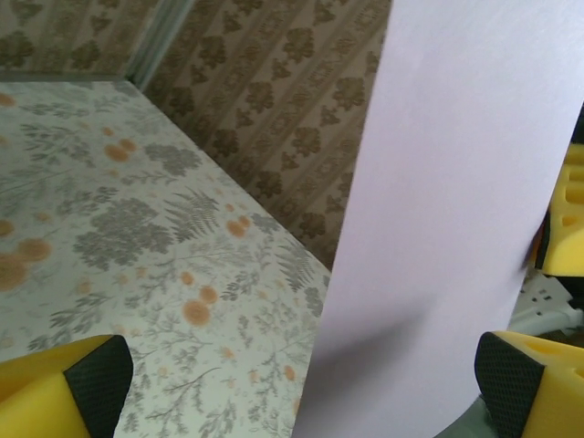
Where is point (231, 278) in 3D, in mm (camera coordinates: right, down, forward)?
(-102, 95, 571)

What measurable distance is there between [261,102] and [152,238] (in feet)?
1.339

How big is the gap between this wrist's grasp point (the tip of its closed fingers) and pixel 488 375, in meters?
0.047

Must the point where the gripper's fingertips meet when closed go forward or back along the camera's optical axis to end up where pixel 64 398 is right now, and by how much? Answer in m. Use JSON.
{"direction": "back", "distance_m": 0.024}

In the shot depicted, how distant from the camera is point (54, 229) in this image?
1.388ft

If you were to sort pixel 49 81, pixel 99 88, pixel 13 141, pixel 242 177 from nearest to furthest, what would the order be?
pixel 13 141 < pixel 49 81 < pixel 99 88 < pixel 242 177

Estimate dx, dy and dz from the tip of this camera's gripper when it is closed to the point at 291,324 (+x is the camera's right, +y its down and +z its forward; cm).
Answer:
(-0.8, 14.0, 49.8)

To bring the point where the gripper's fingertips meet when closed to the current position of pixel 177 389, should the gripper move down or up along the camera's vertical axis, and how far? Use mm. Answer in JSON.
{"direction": "down", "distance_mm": 155}

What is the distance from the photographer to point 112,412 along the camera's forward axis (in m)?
0.087

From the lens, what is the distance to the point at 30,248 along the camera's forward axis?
389 mm

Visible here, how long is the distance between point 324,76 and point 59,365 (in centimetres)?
73.4

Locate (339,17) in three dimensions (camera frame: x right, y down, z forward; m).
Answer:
(0.086, -0.388, 0.678)

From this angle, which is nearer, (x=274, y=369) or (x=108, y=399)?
(x=108, y=399)

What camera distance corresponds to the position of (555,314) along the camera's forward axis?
44.3cm

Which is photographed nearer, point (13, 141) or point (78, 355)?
point (78, 355)

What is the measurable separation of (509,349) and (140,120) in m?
0.749

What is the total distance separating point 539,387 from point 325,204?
75.2 cm

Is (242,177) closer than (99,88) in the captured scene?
No

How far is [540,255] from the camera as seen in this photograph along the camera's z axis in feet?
0.423

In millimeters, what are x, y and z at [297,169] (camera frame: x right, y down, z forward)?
(6, -114, 808)

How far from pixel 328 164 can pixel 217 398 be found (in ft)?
1.712

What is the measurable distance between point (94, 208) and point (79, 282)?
0.406 ft

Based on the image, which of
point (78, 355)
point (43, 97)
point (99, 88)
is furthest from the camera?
point (99, 88)

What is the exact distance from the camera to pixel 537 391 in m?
0.071

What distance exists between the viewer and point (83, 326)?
37.2 centimetres

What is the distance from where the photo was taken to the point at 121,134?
63.2 centimetres

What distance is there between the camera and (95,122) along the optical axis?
603 mm
